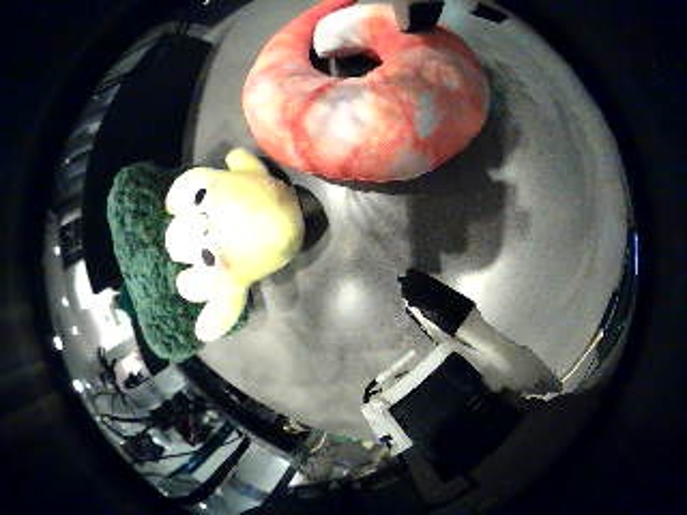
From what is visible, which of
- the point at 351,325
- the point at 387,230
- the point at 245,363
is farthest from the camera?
the point at 245,363

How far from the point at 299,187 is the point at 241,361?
236mm

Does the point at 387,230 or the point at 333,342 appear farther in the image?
the point at 333,342

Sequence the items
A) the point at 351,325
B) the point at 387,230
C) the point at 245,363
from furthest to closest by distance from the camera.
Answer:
the point at 245,363
the point at 351,325
the point at 387,230

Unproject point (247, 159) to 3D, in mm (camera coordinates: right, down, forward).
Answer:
(-50, -52, 73)

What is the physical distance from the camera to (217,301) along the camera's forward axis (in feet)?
0.228

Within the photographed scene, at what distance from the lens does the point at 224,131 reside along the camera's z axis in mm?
98

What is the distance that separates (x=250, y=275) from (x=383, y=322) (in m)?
0.080

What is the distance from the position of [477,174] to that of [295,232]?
3.70 inches

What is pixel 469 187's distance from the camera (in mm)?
63

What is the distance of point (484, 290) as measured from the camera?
71mm

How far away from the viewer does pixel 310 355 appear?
123mm

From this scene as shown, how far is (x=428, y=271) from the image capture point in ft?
0.261

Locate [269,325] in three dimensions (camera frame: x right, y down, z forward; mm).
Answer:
(-63, 63, 129)

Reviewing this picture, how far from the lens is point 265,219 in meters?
0.060

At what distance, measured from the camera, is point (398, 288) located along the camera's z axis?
0.087 meters

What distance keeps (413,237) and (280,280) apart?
91 mm

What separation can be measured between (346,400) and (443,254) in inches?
6.44

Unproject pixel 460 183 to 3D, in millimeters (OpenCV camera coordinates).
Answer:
(59, -35, 64)

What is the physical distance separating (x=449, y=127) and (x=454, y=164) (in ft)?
0.120

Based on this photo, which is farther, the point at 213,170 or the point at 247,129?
the point at 247,129

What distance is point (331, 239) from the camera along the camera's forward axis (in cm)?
9.2
